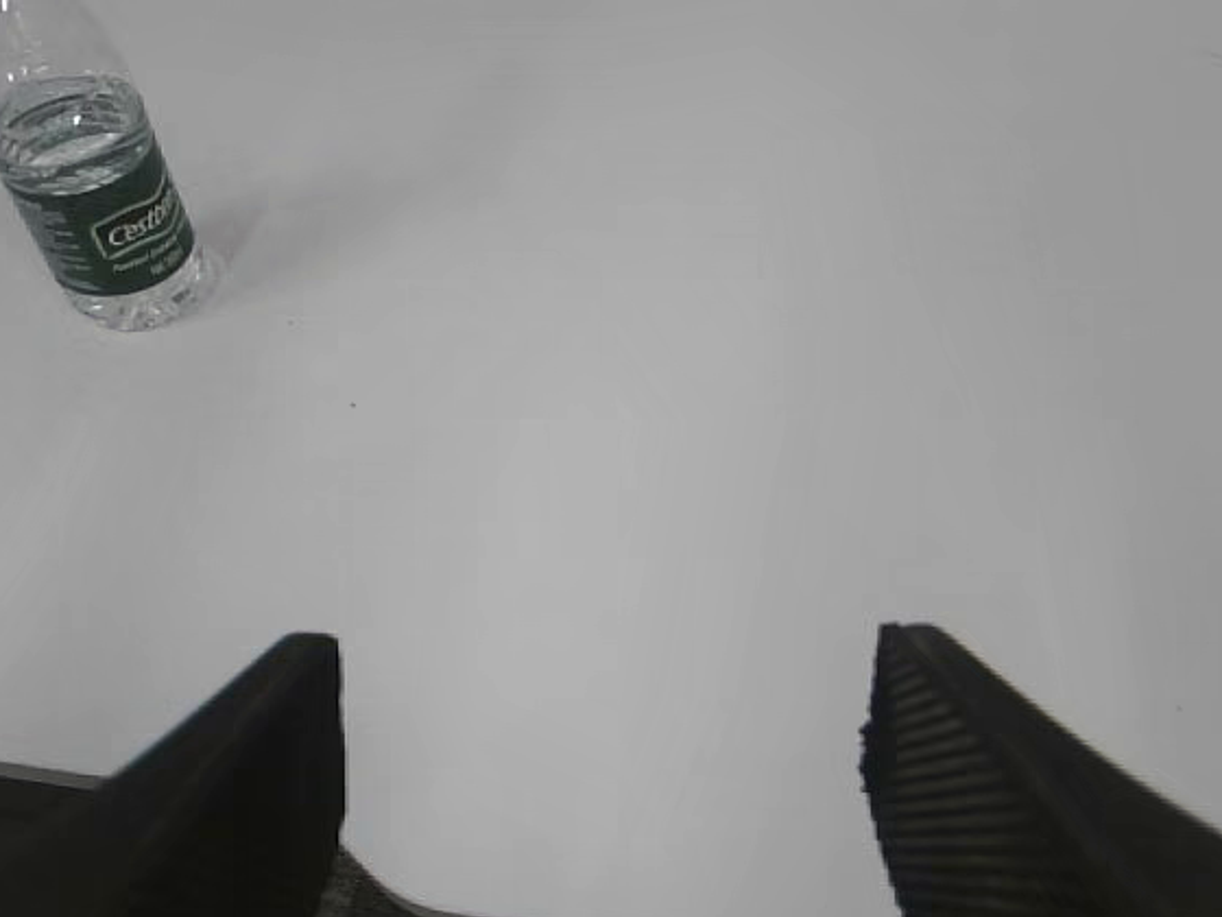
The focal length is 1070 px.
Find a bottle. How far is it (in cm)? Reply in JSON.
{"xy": [66, 140], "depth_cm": 39.2}
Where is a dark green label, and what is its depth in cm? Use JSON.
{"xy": [116, 239], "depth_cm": 42.3}
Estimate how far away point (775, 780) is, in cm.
35.2
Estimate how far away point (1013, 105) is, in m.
0.582
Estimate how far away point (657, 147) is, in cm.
55.2
